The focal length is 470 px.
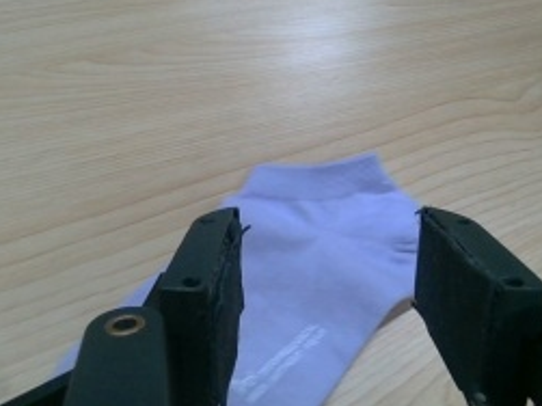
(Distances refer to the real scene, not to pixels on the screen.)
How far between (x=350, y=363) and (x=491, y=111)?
0.18 m

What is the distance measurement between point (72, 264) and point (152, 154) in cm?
6.6

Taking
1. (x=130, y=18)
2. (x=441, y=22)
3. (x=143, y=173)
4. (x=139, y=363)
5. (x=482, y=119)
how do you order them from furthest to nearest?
(x=441, y=22)
(x=130, y=18)
(x=482, y=119)
(x=143, y=173)
(x=139, y=363)

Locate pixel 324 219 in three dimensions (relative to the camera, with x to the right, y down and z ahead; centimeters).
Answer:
(2.4, 0.7, 20.6)

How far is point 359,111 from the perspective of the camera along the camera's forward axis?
0.26m

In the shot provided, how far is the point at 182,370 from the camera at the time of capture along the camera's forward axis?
2.95 inches

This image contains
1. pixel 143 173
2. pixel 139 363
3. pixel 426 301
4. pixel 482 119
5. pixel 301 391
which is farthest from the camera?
pixel 482 119

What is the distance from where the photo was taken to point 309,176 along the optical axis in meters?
0.21

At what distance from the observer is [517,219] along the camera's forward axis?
224 mm

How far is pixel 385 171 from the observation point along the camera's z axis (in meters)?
0.23

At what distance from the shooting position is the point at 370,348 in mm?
180

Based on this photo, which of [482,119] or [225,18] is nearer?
[482,119]

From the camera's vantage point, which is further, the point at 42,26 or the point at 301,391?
the point at 42,26

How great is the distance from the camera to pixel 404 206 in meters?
0.21

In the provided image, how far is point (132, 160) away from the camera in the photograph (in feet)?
0.74

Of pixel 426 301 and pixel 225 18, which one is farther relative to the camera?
pixel 225 18

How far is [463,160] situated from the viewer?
0.24m

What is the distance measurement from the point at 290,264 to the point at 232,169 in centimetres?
6.0

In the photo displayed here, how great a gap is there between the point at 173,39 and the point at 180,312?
24.1 centimetres

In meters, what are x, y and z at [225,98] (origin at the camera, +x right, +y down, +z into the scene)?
(-0.024, -0.056, 0.256)

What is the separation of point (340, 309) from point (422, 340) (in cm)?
3.6

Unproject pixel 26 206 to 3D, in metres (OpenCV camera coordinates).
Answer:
(-0.106, 0.002, 0.205)

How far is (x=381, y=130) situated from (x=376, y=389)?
136 millimetres
